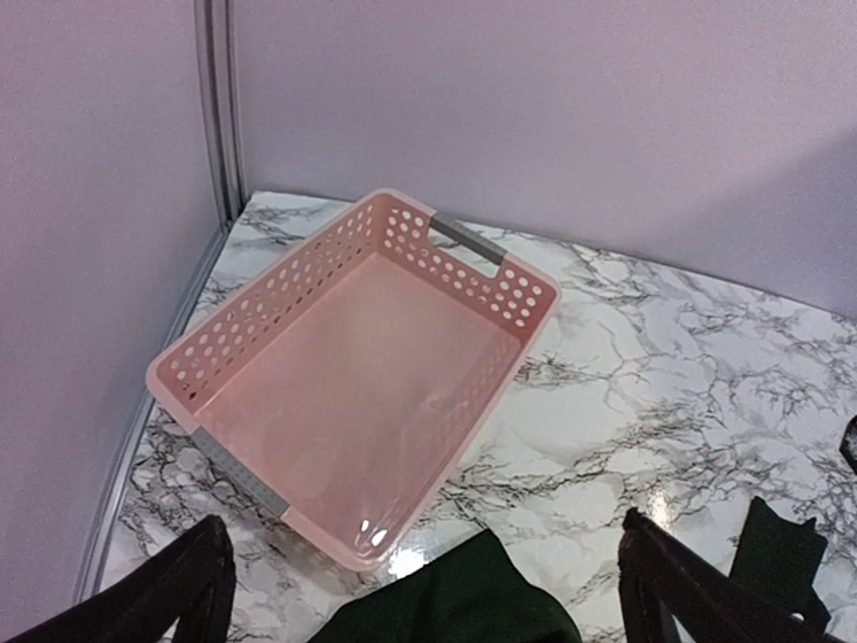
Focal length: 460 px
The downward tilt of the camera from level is 52 deg.
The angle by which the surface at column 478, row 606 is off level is 26 deg.
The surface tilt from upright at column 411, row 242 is 6 deg.
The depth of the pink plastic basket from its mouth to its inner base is 81 mm.
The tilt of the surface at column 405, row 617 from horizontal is 14 deg.
